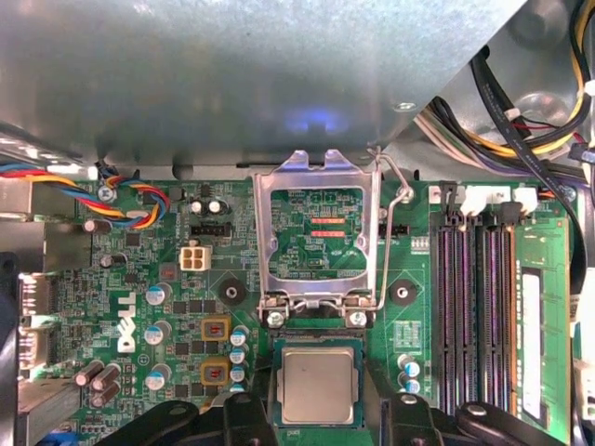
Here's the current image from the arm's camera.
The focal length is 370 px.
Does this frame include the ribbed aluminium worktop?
Nope.
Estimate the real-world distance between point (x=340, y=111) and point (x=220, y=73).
3.7 cm.
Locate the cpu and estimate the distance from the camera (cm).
(x=320, y=386), 15.2 cm
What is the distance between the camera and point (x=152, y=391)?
16.1 cm.
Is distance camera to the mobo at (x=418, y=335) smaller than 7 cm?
Nope.
